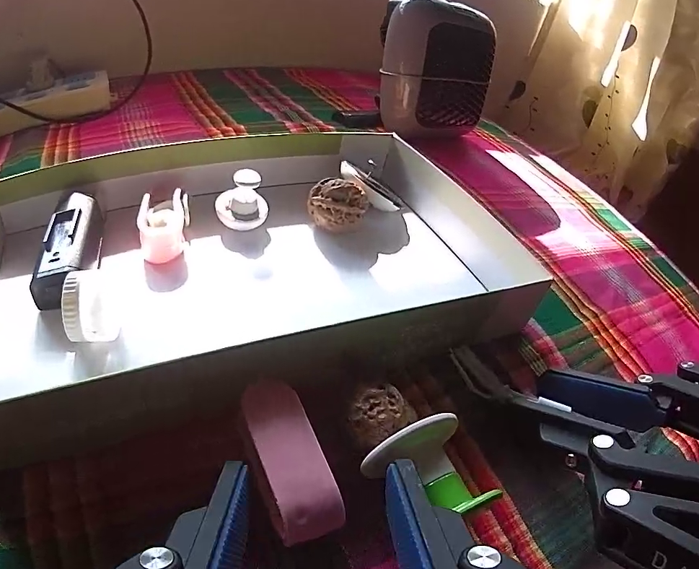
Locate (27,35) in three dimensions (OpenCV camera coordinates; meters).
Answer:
(-0.340, -0.299, 0.339)

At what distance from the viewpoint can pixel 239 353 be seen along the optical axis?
0.408ft

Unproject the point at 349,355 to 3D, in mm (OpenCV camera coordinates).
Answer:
(0, 24, 151)

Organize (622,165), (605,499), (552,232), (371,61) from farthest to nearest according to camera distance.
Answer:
(622,165) > (371,61) > (552,232) > (605,499)

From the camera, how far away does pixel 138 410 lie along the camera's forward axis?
0.119 m

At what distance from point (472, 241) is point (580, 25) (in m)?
0.669

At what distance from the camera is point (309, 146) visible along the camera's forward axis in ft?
0.845

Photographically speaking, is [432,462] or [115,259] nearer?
[432,462]

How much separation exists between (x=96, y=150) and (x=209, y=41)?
0.890ft

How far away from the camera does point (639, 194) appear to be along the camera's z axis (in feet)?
2.422

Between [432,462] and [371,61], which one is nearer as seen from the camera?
[432,462]

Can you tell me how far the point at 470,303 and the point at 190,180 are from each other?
0.163 meters

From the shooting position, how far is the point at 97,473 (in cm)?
11.6

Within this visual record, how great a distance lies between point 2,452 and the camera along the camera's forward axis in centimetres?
10.0

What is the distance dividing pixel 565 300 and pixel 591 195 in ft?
0.771

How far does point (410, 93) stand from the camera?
13.66 inches

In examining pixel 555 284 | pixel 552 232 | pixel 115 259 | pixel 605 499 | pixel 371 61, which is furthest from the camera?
pixel 371 61

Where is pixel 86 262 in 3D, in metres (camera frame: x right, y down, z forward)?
(-0.111, -0.013, 0.166)

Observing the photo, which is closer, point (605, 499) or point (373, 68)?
point (605, 499)

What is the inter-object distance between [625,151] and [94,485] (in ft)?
2.924

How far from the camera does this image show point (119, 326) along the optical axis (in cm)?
16.0

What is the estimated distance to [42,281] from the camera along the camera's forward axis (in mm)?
150

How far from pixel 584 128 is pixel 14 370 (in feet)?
2.752
